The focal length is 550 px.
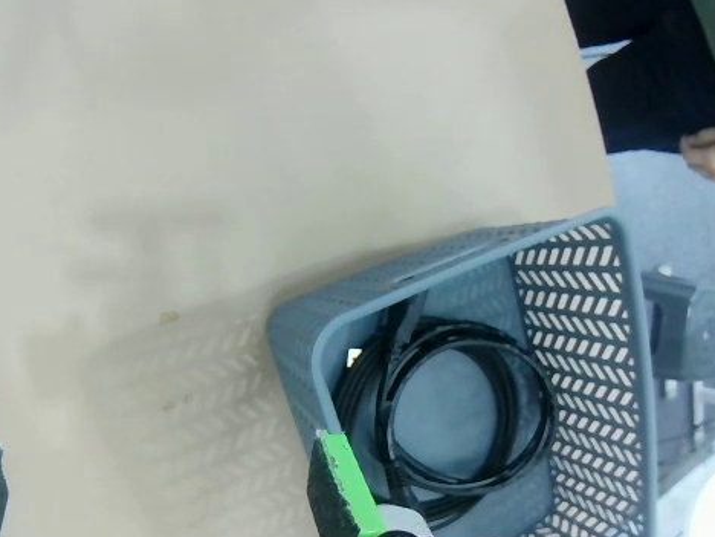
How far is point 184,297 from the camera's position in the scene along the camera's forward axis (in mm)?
343

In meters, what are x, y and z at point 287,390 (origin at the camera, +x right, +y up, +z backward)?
(-0.045, -0.080, -0.353)

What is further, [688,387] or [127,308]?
[688,387]

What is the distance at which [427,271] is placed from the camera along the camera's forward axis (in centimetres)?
29.2

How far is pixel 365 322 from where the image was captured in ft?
1.288

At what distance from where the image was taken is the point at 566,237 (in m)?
0.377

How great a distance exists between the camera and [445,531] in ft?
1.417

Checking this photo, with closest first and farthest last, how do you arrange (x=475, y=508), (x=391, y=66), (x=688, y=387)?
1. (x=391, y=66)
2. (x=475, y=508)
3. (x=688, y=387)

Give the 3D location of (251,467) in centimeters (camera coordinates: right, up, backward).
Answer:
(-7.3, -13.9, -36.4)

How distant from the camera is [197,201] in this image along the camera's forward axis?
0.343 m

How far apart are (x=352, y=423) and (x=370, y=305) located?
6.12 inches

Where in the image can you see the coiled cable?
(378, 412)

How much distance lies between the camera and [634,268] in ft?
1.097

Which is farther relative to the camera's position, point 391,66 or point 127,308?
point 391,66

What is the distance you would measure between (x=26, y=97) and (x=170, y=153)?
10.4 centimetres

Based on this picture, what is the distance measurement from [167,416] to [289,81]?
24.0 cm

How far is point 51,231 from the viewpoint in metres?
0.308

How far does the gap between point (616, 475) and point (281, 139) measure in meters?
0.362
